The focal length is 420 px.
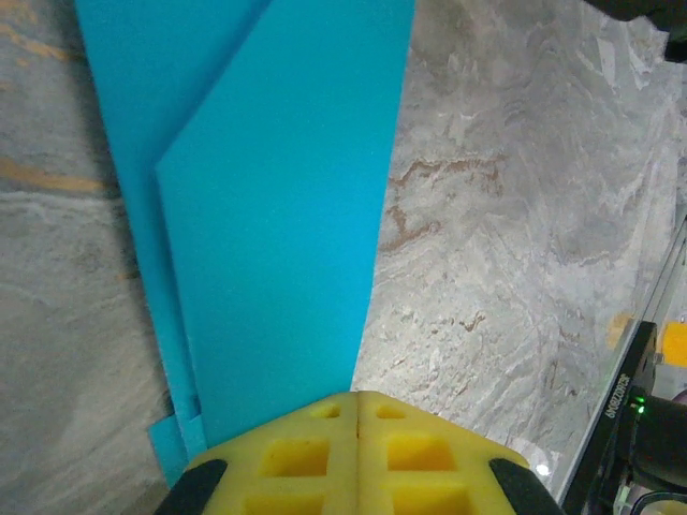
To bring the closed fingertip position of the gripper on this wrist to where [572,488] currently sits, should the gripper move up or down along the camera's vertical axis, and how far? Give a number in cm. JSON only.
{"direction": "down", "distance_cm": 10.1}

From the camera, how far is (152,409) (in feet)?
0.215

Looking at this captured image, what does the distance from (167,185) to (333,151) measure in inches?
1.26

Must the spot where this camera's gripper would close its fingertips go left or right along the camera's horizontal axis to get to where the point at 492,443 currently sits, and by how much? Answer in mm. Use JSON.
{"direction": "right", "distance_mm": 22}

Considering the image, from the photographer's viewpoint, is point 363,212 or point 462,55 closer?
point 363,212

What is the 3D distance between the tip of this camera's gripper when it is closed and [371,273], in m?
0.032

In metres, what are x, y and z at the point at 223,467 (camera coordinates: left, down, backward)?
(0.018, 0.031, -0.061)

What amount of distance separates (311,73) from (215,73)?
18mm

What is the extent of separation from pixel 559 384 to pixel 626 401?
124 mm

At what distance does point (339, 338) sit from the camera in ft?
0.297

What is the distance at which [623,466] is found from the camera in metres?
0.275

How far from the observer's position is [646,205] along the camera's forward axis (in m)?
0.319

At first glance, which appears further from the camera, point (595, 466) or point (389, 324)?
point (595, 466)

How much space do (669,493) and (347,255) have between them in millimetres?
313

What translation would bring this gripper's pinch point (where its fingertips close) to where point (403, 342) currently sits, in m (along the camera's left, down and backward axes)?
(-0.013, -0.013, -0.018)

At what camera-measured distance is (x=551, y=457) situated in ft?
0.701

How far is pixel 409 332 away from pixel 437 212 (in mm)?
33

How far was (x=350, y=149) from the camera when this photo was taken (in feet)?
0.275

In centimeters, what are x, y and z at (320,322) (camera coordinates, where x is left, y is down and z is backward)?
(0.6, 1.3, -8.6)

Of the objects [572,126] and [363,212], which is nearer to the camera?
[363,212]

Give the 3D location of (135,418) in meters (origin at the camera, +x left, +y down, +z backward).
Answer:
(0.033, 0.025, -0.064)

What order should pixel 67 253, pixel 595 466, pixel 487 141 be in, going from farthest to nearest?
pixel 595 466
pixel 487 141
pixel 67 253

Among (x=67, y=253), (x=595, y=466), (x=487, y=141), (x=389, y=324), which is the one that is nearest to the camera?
(x=67, y=253)

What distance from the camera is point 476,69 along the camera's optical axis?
123mm

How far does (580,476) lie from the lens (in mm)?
250

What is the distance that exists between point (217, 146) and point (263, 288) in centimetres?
2.6

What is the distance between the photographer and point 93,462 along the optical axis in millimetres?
60
